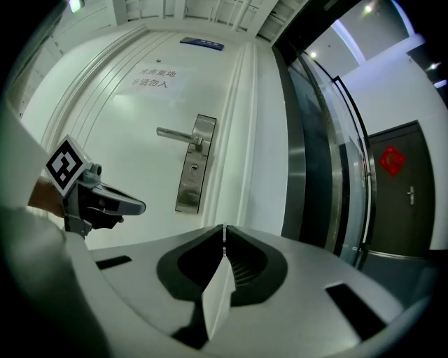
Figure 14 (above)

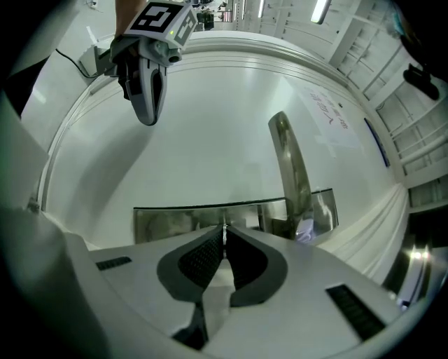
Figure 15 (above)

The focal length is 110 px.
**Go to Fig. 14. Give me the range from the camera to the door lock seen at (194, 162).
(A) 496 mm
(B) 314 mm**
B

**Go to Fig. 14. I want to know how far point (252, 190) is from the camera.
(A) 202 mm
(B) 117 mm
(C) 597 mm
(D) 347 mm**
D

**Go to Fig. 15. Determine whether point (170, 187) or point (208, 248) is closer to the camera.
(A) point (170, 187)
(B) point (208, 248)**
B

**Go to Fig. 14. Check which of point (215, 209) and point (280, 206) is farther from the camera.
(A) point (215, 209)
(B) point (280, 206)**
B

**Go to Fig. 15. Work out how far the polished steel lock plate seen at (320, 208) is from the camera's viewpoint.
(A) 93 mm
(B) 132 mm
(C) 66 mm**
B

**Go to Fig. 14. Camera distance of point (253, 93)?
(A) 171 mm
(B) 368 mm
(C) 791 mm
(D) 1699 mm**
B

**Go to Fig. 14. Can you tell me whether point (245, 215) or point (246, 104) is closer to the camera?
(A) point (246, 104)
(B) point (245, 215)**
B

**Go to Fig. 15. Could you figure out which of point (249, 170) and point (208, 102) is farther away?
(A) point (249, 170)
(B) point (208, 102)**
B

